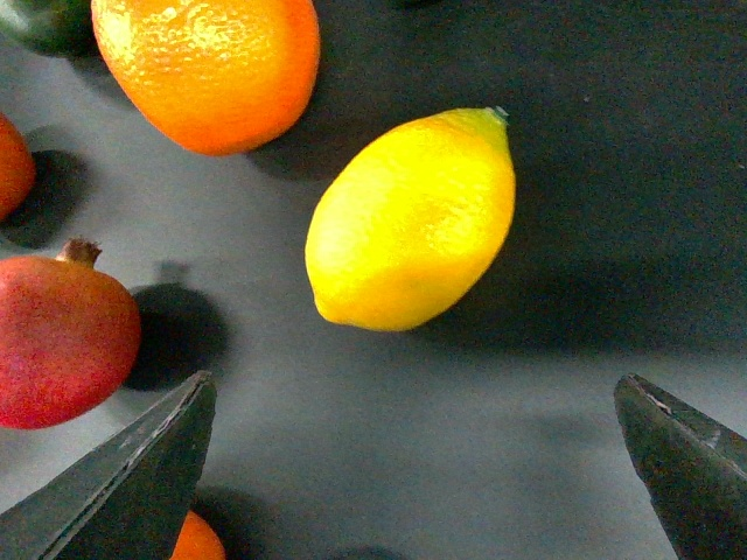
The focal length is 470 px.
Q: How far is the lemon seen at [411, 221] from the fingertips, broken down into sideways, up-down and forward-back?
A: 0 cm right, 2 cm up, 6 cm forward.
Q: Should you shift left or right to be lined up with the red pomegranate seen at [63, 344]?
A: Left.
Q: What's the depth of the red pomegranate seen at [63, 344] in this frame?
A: Roughly 19 cm.
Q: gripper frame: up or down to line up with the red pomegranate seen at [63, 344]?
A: Down.
